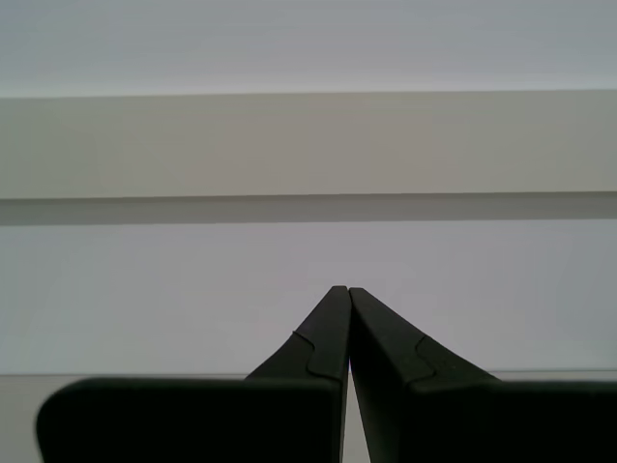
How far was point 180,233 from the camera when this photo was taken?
50.7 centimetres

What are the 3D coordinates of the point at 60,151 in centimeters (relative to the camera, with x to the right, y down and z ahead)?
(-29.5, -9.5, 44.4)

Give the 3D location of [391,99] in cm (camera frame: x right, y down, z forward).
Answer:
(9.4, -15.1, 42.3)

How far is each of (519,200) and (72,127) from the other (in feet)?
1.85

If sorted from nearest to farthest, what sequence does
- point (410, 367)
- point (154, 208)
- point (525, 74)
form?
point (410, 367)
point (525, 74)
point (154, 208)

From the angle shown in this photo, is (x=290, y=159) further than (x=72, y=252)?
No

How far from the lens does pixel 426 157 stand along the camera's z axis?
441mm

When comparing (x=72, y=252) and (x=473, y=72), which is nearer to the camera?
(x=473, y=72)

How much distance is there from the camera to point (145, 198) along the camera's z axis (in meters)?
0.50

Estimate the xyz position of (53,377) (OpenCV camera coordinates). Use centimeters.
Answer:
(-38.4, 22.0, 56.0)

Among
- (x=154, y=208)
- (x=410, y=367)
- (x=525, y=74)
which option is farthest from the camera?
(x=154, y=208)

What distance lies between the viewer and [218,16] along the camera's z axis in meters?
0.41

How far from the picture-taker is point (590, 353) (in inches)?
21.09

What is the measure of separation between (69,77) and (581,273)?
0.70m

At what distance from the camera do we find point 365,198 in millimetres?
492

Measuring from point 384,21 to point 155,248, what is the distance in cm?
40.3

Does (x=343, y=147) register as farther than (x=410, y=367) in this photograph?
Yes

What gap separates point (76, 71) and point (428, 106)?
40.3cm

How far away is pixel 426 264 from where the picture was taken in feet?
1.68

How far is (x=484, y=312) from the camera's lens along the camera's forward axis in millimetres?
525

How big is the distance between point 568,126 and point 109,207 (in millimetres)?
580

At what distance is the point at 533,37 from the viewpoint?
40.5 cm

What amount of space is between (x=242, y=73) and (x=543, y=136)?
35.6 cm
